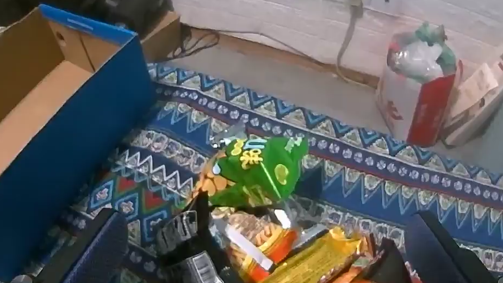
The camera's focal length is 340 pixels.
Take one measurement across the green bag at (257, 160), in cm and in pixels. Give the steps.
Real size: about 6.7 cm
Edges: (257, 136), (258, 205)
Size in the image = sqrt((258 - 257)^2 + (205 - 136)^2) = 69 px
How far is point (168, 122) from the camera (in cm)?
39.9
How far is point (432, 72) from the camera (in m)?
0.727
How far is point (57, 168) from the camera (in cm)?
29.4
